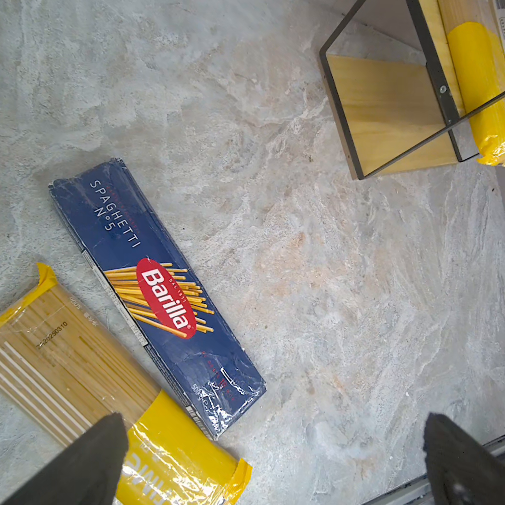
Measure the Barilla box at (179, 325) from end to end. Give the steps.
Actual size ≈ 26.8 cm
Opposite edges: (81, 174), (238, 417)
Size in the image = √((238 − 81)² + (417 − 174)²) = 289 px
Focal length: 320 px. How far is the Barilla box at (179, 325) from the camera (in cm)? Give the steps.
Depth = focal length × actual size / size in the image = 320 × 26.8 / 289 = 29.7 cm
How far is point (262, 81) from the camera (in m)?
0.479
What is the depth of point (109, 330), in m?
0.315
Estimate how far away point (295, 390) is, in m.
0.396
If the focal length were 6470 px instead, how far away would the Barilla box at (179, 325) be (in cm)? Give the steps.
Depth = focal length × actual size / size in the image = 6470 × 26.8 / 289 = 600.0 cm
